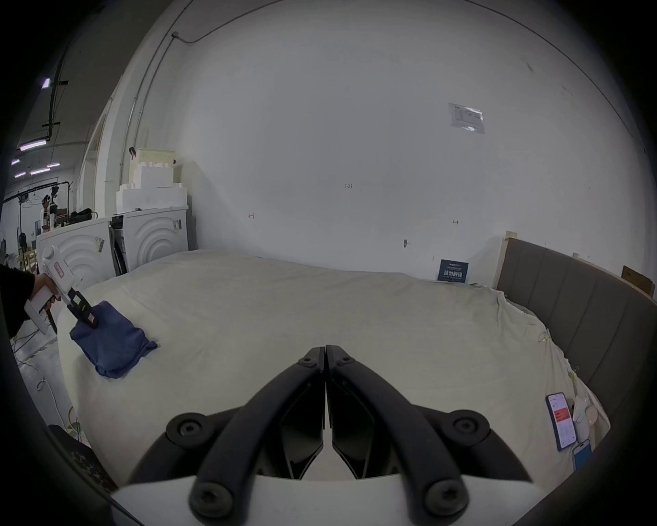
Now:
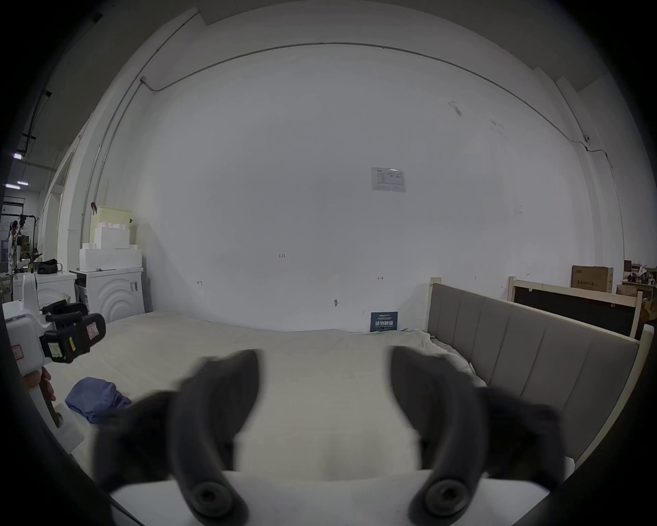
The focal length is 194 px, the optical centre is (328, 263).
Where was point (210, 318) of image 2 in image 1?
[261, 254]
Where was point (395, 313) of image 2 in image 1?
[466, 265]
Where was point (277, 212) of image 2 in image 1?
[344, 138]
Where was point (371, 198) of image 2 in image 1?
[449, 133]
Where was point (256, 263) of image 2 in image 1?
[318, 193]
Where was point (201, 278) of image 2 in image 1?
[253, 211]
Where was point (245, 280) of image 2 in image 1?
[305, 212]
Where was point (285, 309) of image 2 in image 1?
[347, 246]
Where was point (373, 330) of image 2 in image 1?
[440, 279]
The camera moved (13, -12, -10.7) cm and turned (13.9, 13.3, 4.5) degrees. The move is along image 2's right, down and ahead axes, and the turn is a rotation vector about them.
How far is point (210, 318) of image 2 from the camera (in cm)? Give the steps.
Same point in image 1: (261, 254)
Lens distortion: too large to triangulate
Depth by eye: about 120.7 cm
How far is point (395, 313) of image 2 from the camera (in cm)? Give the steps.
Same point in image 1: (466, 265)
Lens distortion: too large to triangulate
Depth by eye: about 116.4 cm
